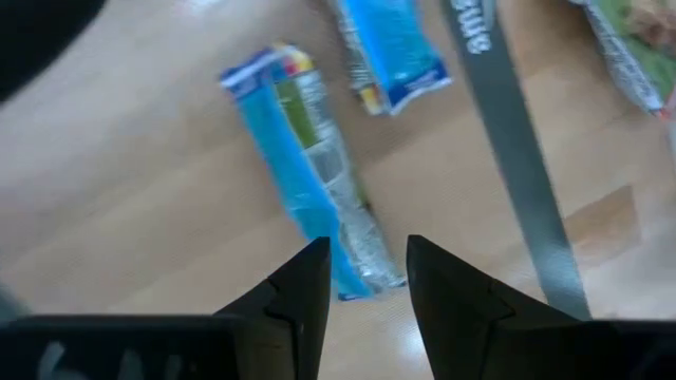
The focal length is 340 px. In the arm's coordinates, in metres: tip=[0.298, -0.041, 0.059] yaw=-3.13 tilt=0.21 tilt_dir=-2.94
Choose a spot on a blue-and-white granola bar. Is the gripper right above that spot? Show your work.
Blue-and-white granola bar: at (307, 168)
Spot straight below the gripper: (341, 202)
Gap right in the picture ≈ -0.014 m
Gap up in the picture ≈ 0.017 m
Picture right, in the arm's axes = (cos(yaw), sin(yaw)) = (cos(-3.13), sin(-3.13)) = (-1.000, -0.012)
Picture up, in the arm's axes = (-sin(yaw), cos(yaw)) = (0.012, -1.000)
Move = gap right × picture right + gap up × picture up = -0.014 × (-1.000, -0.012) + 0.017 × (0.012, -1.000) = (0.014, -0.017) m
Target = tip + move = (0.298, -0.041) + (0.014, -0.017) = (0.312, -0.058) m
Length of the move = √(0.014² + (-0.017)²) = 0.022 m
Lined up (within 0.02 m)? 0.022 ≥ 0.02, so no
